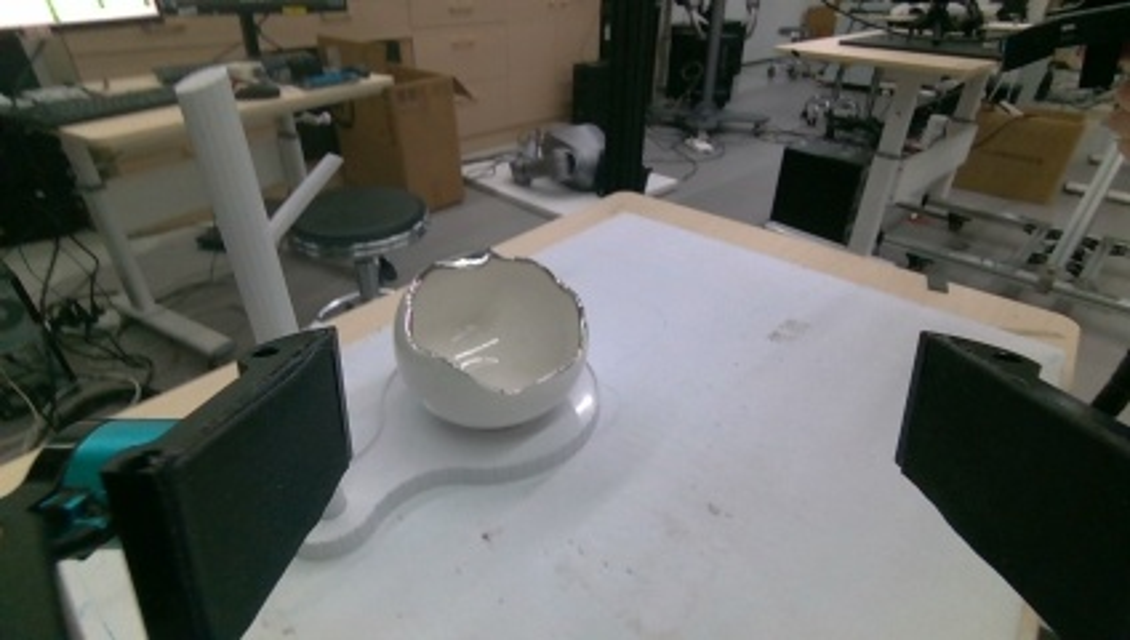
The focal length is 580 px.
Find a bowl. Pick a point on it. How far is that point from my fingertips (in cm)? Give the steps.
Where the fingertips would meet: at (614, 358), depth ≈ 11.4 cm
Bowl: at (491, 326), depth ≈ 44.8 cm
Forward = object depth - fingertip depth = 44.8 - 11.4 = 33.4 cm
Right of the fingertips ≈ -6.7 cm
Down from the fingertips ≈ -0.2 cm
Straight-line distance = sqrt(forward^2 + right^2 + down^2) = sqrt(33.4^2 + (-6.7)^2 + (-0.2)^2) = 34.1 cm
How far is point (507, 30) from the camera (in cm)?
308.8
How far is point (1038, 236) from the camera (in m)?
2.095
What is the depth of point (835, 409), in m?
0.455
